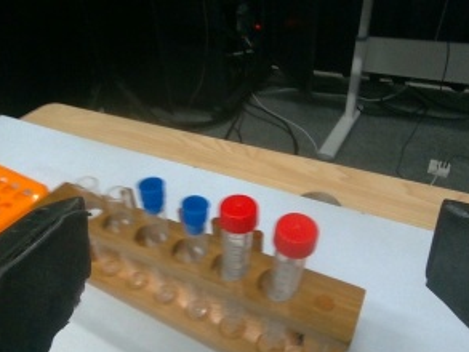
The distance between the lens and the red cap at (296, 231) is 16.5 cm.
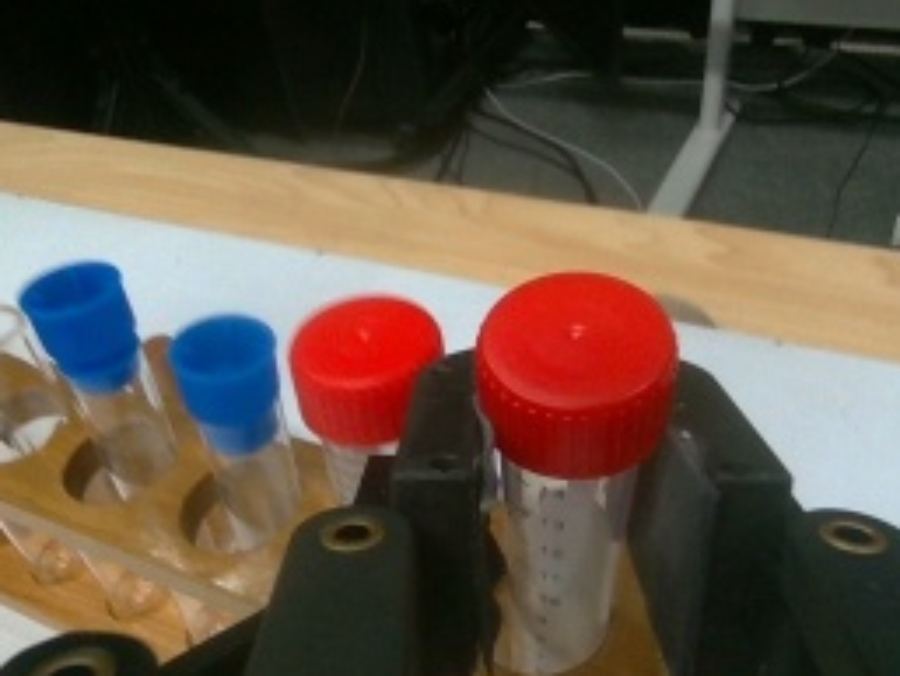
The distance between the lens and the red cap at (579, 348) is 7.6 cm.
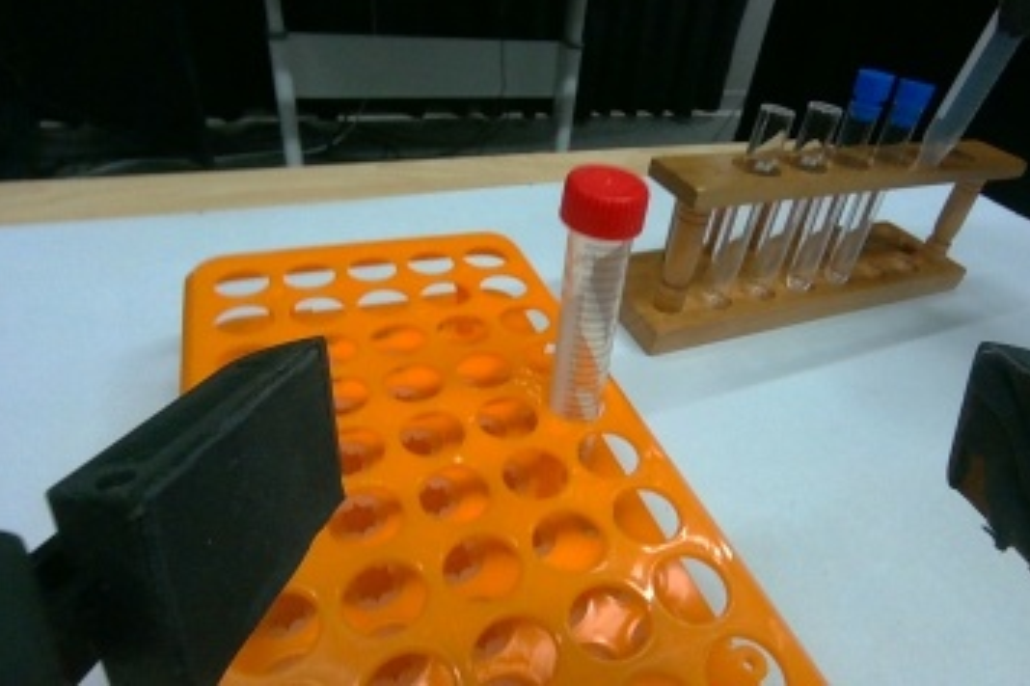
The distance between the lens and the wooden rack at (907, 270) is 38.7 cm.
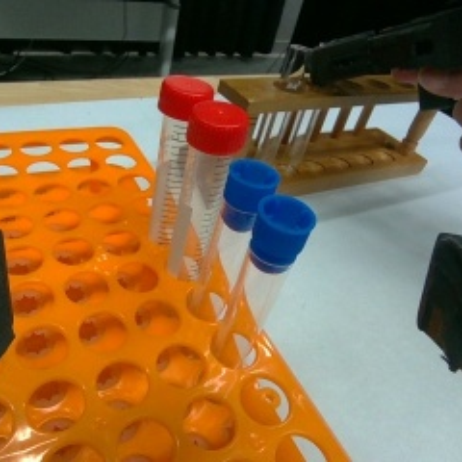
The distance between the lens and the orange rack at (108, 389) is 14.6 cm.
